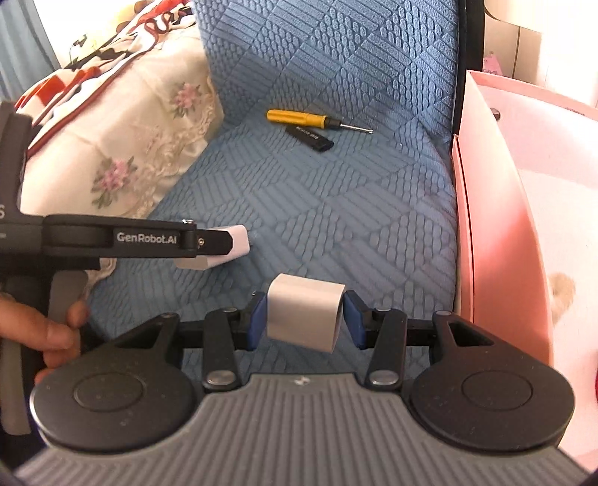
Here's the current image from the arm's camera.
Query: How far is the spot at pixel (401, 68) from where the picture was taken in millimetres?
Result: Relative to the camera, the spot at pixel (401, 68) sits at a depth of 281 mm.
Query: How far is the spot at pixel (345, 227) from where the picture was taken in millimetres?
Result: Relative to the camera, the spot at pixel (345, 227) sits at a depth of 267 mm.
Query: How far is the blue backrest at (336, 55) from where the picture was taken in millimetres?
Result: Relative to the camera, the blue backrest at (336, 55) sits at a depth of 292 mm.
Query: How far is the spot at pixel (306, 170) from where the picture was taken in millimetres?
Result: Relative to the camera, the spot at pixel (306, 170) sits at a depth of 324 mm.
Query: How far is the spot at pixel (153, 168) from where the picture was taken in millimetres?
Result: Relative to the camera, the spot at pixel (153, 168) sits at a depth of 313 mm.
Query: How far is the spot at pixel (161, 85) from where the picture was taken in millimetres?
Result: Relative to the camera, the spot at pixel (161, 85) sits at a depth of 300 mm.
